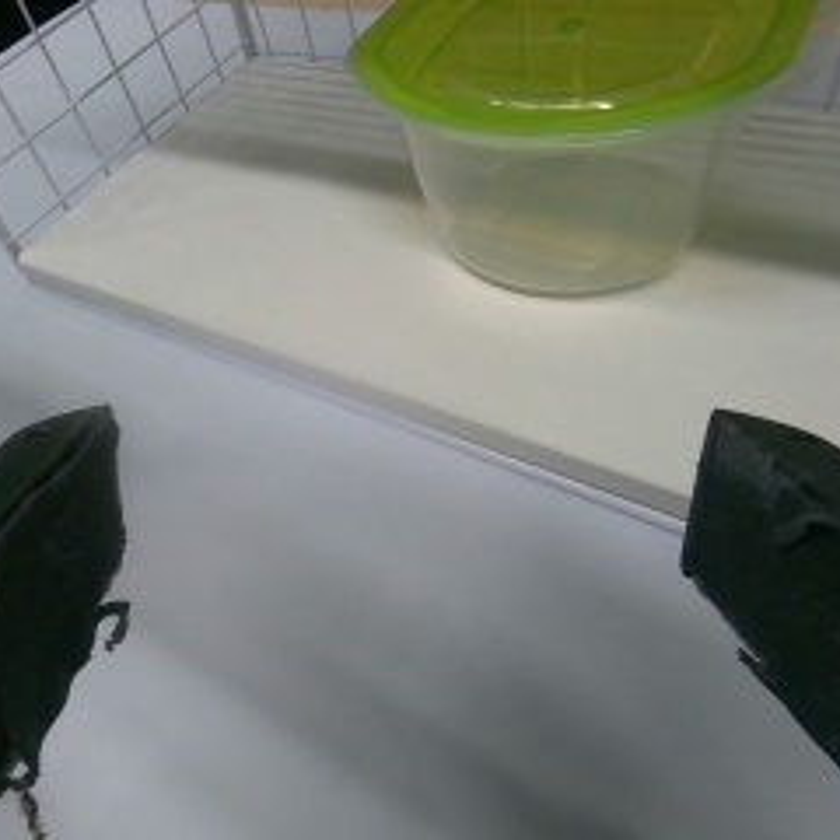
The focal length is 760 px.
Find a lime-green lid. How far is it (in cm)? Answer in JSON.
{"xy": [533, 68], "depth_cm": 18.3}
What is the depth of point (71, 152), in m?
0.36
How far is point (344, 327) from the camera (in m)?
0.22
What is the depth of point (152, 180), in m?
0.30
